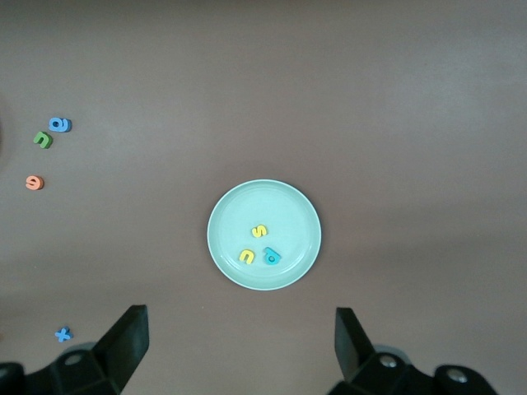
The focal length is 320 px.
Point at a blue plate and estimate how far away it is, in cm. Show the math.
Location: (264, 232)
Opposite edges: (207, 234), (320, 234)
Size in the image = 320 - 207 = 113 px
Actual size ≈ 19.7 cm
Depth = focal length * actual size / size in the image = 320 * 19.7 / 113 = 55.8 cm
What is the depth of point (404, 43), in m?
0.532
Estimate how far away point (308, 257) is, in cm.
56.5
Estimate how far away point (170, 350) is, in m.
0.615
